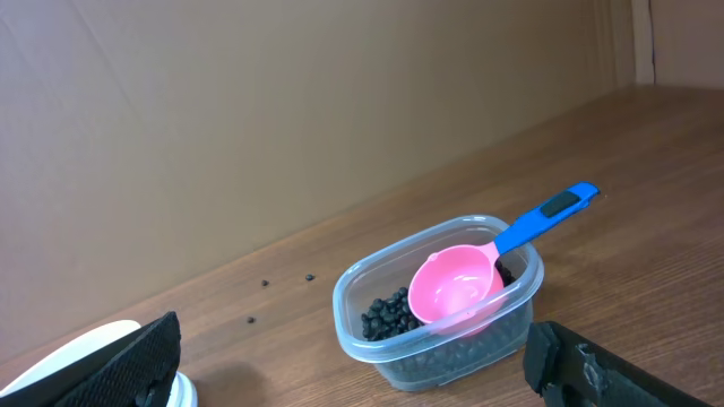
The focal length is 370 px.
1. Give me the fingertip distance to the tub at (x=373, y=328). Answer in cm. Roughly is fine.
Approximately 23 centimeters.
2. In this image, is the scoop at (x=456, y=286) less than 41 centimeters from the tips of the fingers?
Yep.
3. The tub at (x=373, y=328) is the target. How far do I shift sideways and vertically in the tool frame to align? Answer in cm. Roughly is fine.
Right by 1 centimeter and down by 16 centimeters.
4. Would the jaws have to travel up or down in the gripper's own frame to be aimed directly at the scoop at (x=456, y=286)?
Down.
